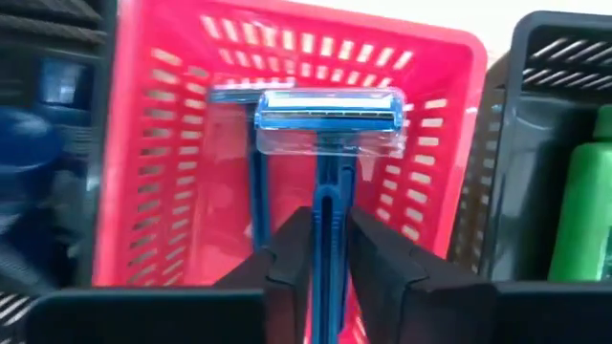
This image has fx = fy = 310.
Length of the straight line joining the black bin at (535,143) and the blue razor at (327,192)?
A: 6.6 cm
B: 12.4 cm
C: 23.2 cm
B: 12.4 cm
please estimate depth for the spot at (381,71)
A: 7.3 cm
B: 12.6 cm
B: 12.6 cm
Let me know the depth of the spot at (180,89).
A: 7.8 cm
B: 20.8 cm
C: 12.7 cm
C: 12.7 cm
Which is farther away in this picture, the blue razor at (327,192) or the spot at (77,197)?
A: the blue razor at (327,192)
B: the spot at (77,197)
B: the spot at (77,197)
